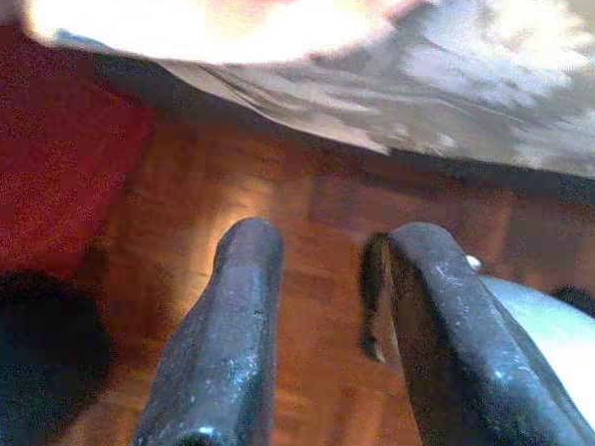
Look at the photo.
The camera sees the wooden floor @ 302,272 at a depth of 64.8 centimetres.
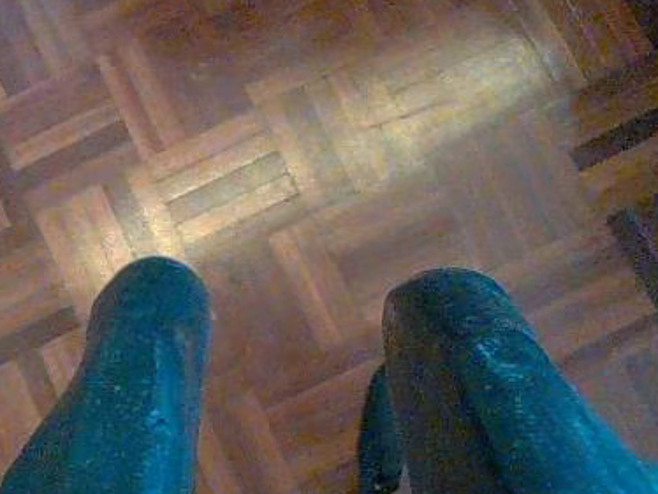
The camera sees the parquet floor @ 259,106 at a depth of 70.7 centimetres.
